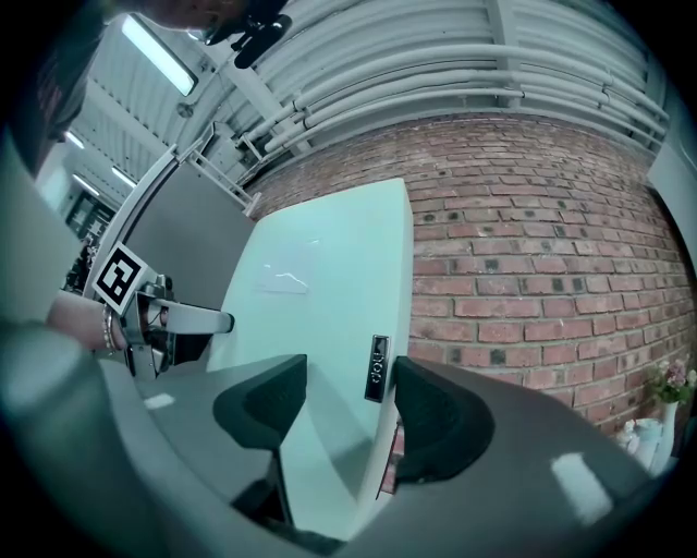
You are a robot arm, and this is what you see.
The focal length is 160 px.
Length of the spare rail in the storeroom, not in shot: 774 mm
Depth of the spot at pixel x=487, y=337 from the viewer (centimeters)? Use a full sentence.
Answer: From the look of it, the spot at pixel x=487, y=337 is 30.4 cm from the camera.
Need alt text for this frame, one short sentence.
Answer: Fisheye view of gripper jaws in front of a pale green panel beside a red brick wall.
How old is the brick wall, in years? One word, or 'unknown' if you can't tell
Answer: Unknown
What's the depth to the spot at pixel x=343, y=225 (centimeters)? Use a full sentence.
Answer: From where the picture was taken, the spot at pixel x=343, y=225 is about 12.4 cm away.
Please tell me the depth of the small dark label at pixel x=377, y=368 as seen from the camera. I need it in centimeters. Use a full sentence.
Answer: The camera sees the small dark label at pixel x=377, y=368 at a depth of 8.2 cm.
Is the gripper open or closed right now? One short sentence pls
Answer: The gripper is open, with a gap between its two dark fingertips.
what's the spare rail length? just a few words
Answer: 774 mm
